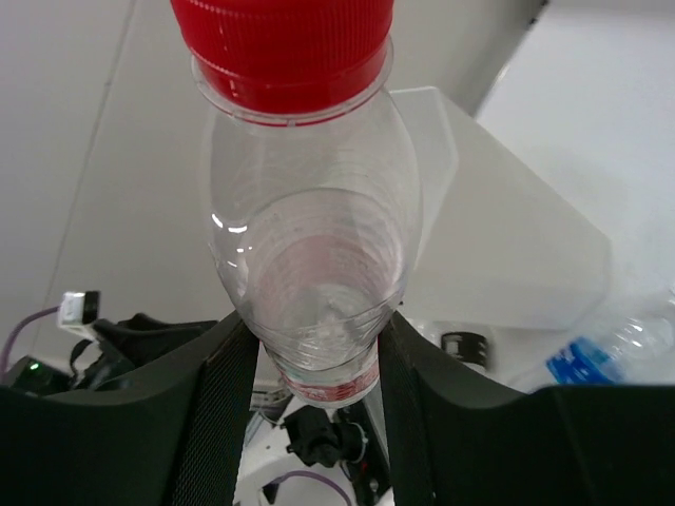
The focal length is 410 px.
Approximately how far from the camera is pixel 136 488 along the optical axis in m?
0.06

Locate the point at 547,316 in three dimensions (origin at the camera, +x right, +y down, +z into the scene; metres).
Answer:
(0.230, 0.063, 0.450)

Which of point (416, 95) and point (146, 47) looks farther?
point (146, 47)

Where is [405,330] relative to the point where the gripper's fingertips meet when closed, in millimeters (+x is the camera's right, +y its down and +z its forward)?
(24, 2, -41)

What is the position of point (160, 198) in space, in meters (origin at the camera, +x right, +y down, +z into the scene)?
(-0.302, -0.104, 0.702)

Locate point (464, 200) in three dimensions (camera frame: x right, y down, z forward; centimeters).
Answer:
(9.5, -4.4, 31.0)

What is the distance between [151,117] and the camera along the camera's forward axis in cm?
62.1

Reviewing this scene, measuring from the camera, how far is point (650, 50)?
488 millimetres

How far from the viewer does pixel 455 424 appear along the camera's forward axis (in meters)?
0.05

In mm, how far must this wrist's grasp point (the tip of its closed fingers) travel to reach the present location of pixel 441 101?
247

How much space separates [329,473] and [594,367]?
0.56 metres

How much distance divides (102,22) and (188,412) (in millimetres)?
637

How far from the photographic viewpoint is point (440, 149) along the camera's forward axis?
1.031 ft

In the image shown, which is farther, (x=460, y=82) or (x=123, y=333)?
(x=460, y=82)

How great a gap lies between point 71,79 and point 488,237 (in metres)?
0.59

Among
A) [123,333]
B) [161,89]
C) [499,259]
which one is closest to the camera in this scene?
[499,259]

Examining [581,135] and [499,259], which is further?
[581,135]

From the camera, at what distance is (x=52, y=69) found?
548 millimetres

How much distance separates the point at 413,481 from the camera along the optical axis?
74 millimetres

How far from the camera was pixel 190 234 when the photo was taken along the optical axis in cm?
75.9

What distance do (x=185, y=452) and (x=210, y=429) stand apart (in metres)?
0.01

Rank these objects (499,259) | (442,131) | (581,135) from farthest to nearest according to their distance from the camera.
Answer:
(581,135)
(499,259)
(442,131)

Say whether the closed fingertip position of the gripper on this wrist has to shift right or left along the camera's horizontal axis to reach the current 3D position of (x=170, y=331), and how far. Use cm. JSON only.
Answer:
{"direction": "left", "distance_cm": 19.1}

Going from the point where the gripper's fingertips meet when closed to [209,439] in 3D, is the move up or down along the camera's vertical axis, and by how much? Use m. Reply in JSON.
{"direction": "down", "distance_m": 0.021}

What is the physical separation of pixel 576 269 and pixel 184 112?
0.58 metres

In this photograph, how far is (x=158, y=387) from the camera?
7.2 cm

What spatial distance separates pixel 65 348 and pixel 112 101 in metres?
0.52
